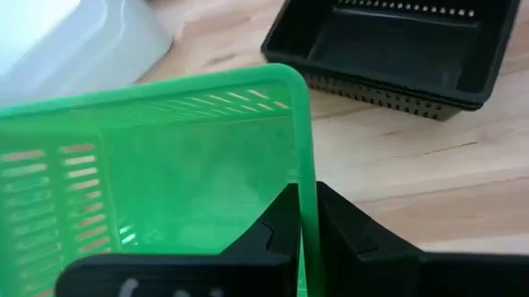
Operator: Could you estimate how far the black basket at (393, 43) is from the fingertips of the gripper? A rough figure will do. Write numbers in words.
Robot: Twenty-two centimetres
